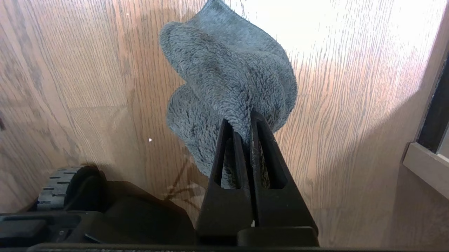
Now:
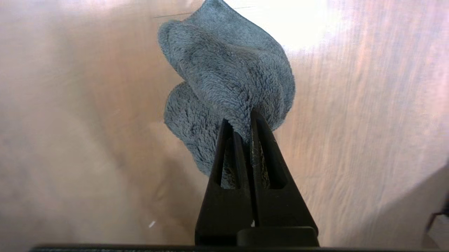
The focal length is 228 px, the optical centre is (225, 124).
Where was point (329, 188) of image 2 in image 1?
[316, 109]
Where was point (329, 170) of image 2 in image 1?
[317, 88]
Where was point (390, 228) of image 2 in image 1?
[371, 157]
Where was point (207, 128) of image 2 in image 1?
moved
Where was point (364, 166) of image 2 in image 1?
[348, 87]
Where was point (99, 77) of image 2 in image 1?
out of view
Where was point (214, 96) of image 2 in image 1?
moved
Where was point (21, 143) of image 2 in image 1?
[40, 38]
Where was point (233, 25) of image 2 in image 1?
moved
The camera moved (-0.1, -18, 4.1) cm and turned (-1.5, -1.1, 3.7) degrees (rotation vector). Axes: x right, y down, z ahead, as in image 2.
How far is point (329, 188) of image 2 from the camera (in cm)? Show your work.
In image 1: (316, 109)
Lens distortion: small
Without the rotation = (316, 109) rotated by (1.5, 1.1, -3.7) degrees = (320, 97)
Disparity in y = 97 - 188 = -91 px
Pixels from centre = 97 - 124 = -27 px
Depth = (focal length · move down - pixels from centre · move ahead) / disparity = (228 · (-18) - (-27) · 4.1) / (-91) = (-4104 - (-110.7)) / (-91) = -3993.3 / (-91) = 43.9 cm
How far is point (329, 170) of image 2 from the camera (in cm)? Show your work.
In image 1: (317, 88)
Lens distortion: small
Without the rotation = (317, 88) rotated by (1.5, 1.1, -3.7) degrees = (320, 75)
Disparity in y = 75 - 170 = -95 px
Pixels from centre = 75 - 124 = -49 px
Depth = (focal length · move down - pixels from centre · move ahead) / disparity = (228 · (-18) - (-49) · 4.1) / (-95) = (-4104 - (-200.9)) / (-95) = -3903.1 / (-95) = 41.1 cm
